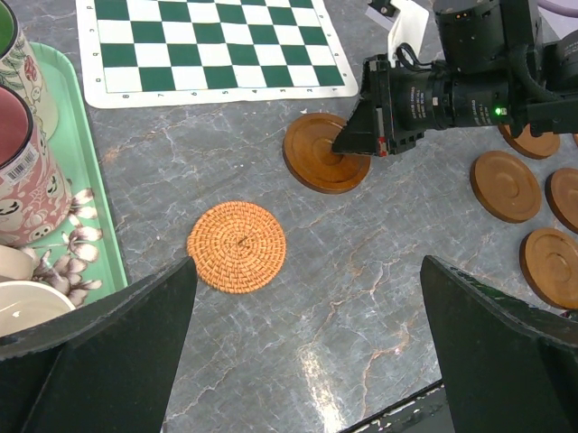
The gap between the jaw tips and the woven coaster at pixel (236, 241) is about 0.260 m.
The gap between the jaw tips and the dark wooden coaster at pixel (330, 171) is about 0.322 m.
